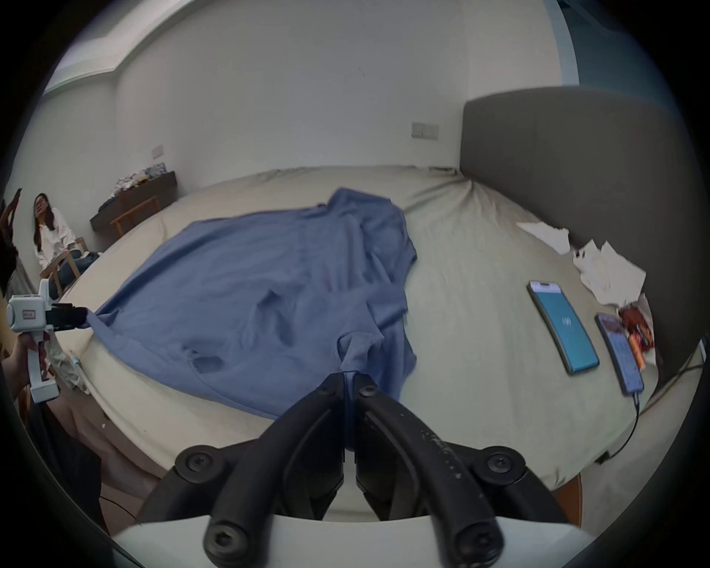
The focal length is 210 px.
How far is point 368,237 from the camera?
1.230 feet

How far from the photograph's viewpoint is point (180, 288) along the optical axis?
0.281m

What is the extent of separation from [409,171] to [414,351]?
3.616 ft

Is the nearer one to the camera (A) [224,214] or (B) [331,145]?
(A) [224,214]

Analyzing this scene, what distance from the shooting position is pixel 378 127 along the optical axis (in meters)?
1.074

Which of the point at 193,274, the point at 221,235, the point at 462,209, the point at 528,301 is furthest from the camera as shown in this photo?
the point at 462,209

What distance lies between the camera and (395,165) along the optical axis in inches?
46.03

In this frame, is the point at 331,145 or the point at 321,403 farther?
the point at 331,145

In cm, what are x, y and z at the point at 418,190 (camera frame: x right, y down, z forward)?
(22.1, -33.0, 67.0)

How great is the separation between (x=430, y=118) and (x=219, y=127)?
146.4cm

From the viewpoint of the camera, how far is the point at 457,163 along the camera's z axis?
1.156 m

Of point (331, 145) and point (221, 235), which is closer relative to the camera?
point (221, 235)

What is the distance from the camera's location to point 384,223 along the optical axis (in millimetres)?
418

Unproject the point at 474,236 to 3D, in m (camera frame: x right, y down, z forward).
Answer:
(0.257, -0.104, 0.399)

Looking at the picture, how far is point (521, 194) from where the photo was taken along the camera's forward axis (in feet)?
1.906

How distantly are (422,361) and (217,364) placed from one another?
0.695ft

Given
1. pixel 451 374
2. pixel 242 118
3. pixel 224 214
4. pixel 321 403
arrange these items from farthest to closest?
pixel 242 118
pixel 224 214
pixel 451 374
pixel 321 403

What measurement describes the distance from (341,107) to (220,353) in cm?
142.6

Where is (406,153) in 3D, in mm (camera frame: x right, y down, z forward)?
(332, -849, 1163)

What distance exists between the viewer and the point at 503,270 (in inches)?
11.98

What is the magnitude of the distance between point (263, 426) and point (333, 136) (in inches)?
57.10

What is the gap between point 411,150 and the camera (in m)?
1.149
